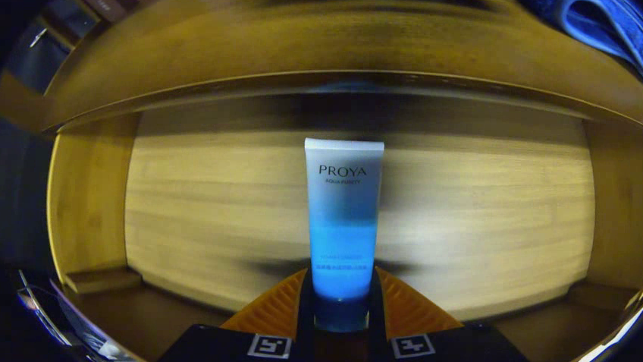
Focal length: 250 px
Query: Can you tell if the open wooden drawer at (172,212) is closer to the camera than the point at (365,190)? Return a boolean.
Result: false
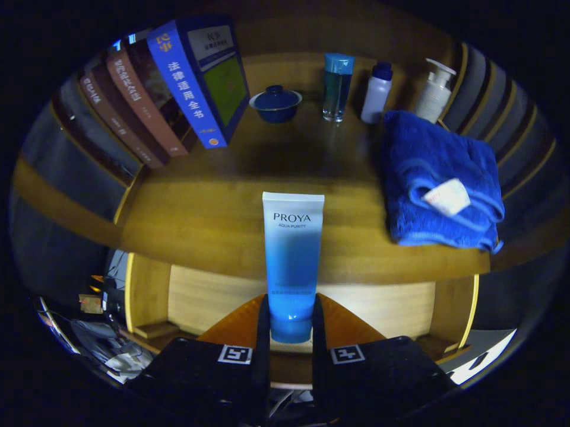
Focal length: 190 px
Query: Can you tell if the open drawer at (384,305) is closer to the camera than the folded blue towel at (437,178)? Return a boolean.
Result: false
